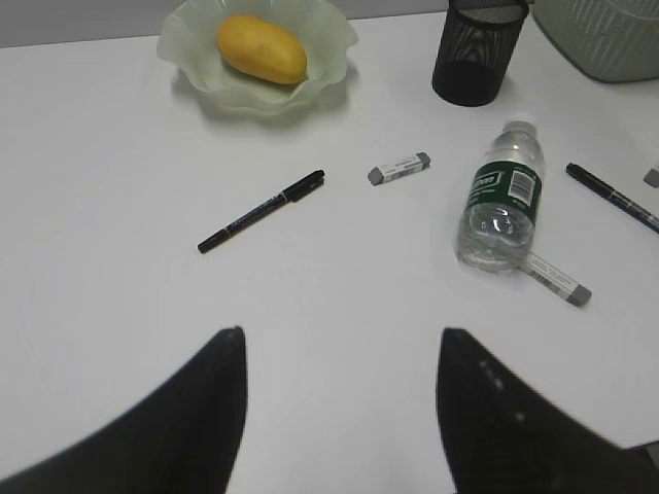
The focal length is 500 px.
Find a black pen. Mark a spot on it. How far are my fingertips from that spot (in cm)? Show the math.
Where the fingertips would meet: pixel (340, 361), depth ≈ 12.0 cm
Black pen: pixel (291, 195), depth ≈ 47.9 cm
Forward = object depth − fingertip depth = 47.9 − 12.0 = 35.9 cm
Right of the fingertips ≈ -3.9 cm
Down from the fingertips ≈ -6.3 cm
Total distance = √(forward² + right² + down²) = √(35.9² + (-3.9)² + (-6.3)²) = 36.7 cm
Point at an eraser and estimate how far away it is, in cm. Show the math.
Pixel: (415, 164)
Edges: (369, 178), (429, 158)
Size in pixels = √((429 − 369)² + (178 − 158)²) = 63 px
Actual size ≈ 6.6 cm
Distance from the camera = focal length × actual size / size in pixels = 500 × 6.6 / 63 = 52.4 cm
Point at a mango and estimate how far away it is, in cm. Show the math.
Pixel: (259, 48)
Edges: (217, 31), (306, 68)
Size in pixels = √((306 − 217)² + (68 − 31)²) = 96 px
Actual size ≈ 11.0 cm
Distance from the camera = focal length × actual size / size in pixels = 500 × 11.0 / 96 = 57.3 cm
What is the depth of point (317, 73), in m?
0.582
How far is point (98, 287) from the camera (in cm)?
41.6
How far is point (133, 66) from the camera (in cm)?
60.7
